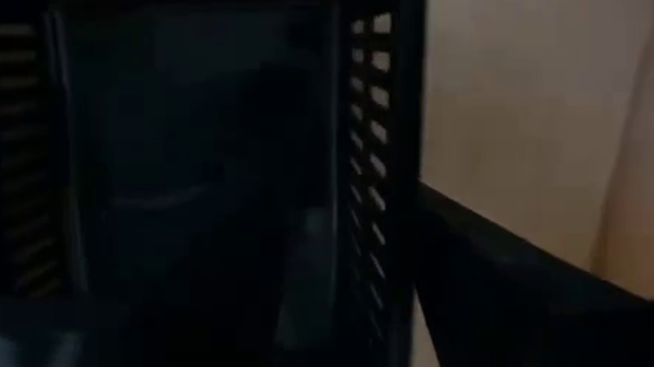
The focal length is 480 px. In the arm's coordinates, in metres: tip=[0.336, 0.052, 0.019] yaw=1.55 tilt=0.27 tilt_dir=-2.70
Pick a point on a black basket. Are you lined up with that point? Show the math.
Black basket: pixel (133, 49)
Where the gripper would land: (355, 209)
Gap right in the image ≈ -0.065 m
Gap up in the image ≈ 0.039 m
Image right, in the arm's axes = (cos(yaw), sin(yaw)) = (cos(1.55), sin(1.55)) = (0.021, 1.000)
Image up, in the arm's axes = (-sin(yaw), cos(yaw)) = (-1.000, 0.021)
Move = gap right × image right + gap up × image up = -0.065 × (0.021, 1.000) + 0.039 × (-1.000, 0.021) = (-0.040, -0.064) m
New position = tip + move = (0.336, 0.052) + (-0.040, -0.064) = (0.296, -0.012) m
Distance to move = √((-0.040)² + (-0.064)²) = 0.075 m
Lined up (within 0.02 m)? 0.075 ≥ 0.02, so no
